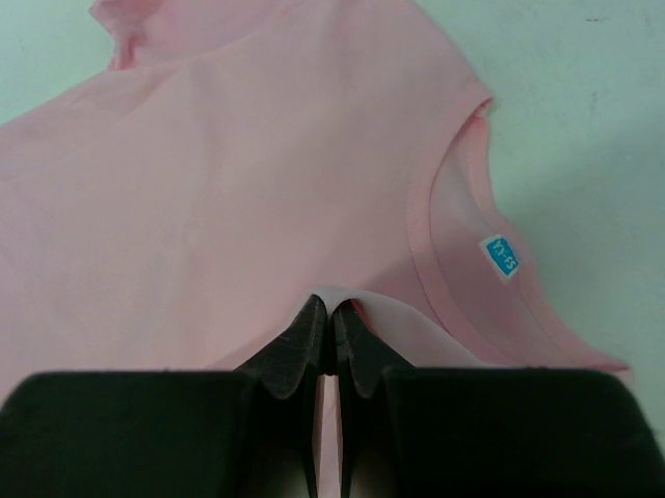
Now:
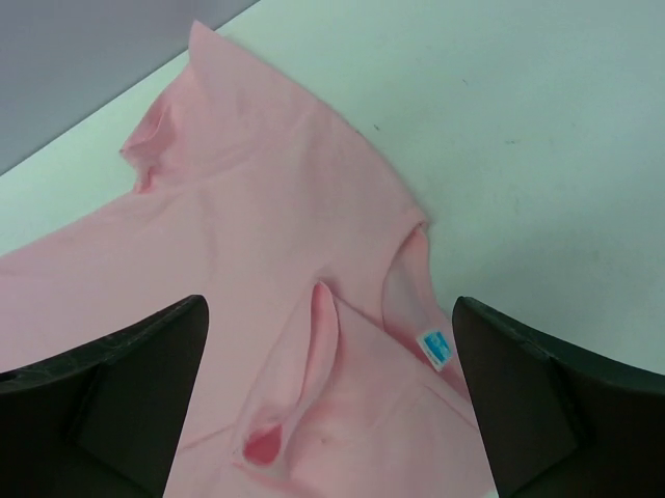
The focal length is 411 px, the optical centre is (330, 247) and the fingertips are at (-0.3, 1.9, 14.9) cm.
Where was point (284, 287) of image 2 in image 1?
[304, 189]
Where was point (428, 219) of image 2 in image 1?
[493, 99]
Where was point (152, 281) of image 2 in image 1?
[136, 183]
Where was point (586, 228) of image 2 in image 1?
out of view
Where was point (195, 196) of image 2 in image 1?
[190, 76]
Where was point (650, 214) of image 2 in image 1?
out of view
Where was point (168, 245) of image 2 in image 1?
[156, 137]
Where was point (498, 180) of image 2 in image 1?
[575, 63]
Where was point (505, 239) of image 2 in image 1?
[581, 136]
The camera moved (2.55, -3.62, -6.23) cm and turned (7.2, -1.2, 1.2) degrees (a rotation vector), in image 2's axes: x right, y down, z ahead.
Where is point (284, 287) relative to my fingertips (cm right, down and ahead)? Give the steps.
Same point in image 1: (304, 189)
Lens distortion: small
Corrected for the turn = (304, 189) rotated by (-7.2, 1.2, -1.2) degrees = (312, 242)
Parallax in y = 242 − 287 = -45 px
Pixels from centre = 242 − 247 = -5 px
Depth = (focal length × move down − pixels from centre × move ahead) / parallax = (411 × (-3.62) − (-5) × (-6.23)) / (-45) = (-1487.82 − 31.15) / (-45) = -1518.97 / (-45) = 33.8 cm
Right of the camera = (x − centre x) × depth / focal length = (284 − 330) × 33.8 / 411 = -3.8 cm
Down from the camera = (y − centre y) × depth / focal length = (287 − 247) × 33.8 / 411 = 3.3 cm
From the fingertips = (right, down, depth) − fingertips = (-3.8, 3.3, 33.8) − (-0.3, 1.9, 14.9) = (-3.5, 1.4, 18.9) cm
Between the fingers? no
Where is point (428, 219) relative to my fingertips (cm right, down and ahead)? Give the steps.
Same point in image 1: (493, 99)
Lens distortion: small
Corrected for the turn = (493, 99) rotated by (-7.2, 1.2, -1.2) degrees = (494, 151)
Parallax in y = 151 − 219 = -68 px
Pixels from centre = 151 − 247 = -96 px
Depth = (focal length × move down − pixels from centre × move ahead) / parallax = (411 × (-3.62) − (-96) × (-6.23)) / (-68) = (-1487.82 − 598.08) / (-68) = -2085.9 / (-68) = 30.7 cm
Right of the camera = (x − centre x) × depth / focal length = (428 − 330) × 30.7 / 411 = 7.3 cm
Down from the camera = (y − centre y) × depth / focal length = (219 − 247) × 30.7 / 411 = -2.1 cm
From the fingertips = (right, down, depth) − fingertips = (7.3, -2.1, 30.7) − (-0.3, 1.9, 14.9) = (7.6, -4.0, 15.8) cm
Between the fingers? no
